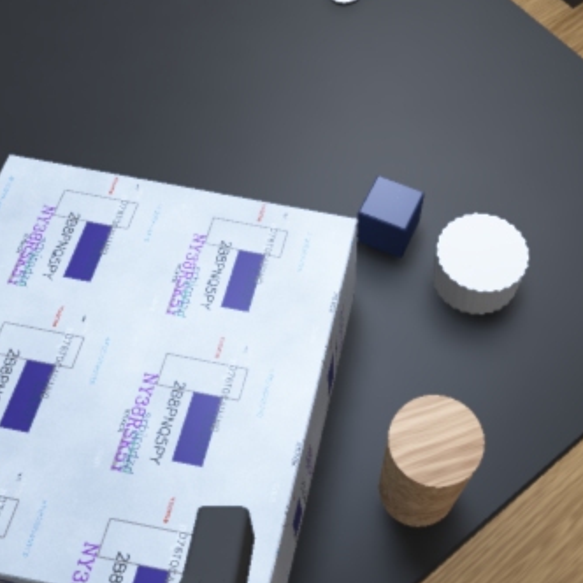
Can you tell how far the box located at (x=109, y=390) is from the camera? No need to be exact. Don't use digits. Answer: eleven inches
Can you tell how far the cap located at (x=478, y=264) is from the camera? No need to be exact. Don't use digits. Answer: fifteen inches
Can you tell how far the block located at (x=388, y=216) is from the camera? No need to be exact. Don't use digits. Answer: fifteen inches
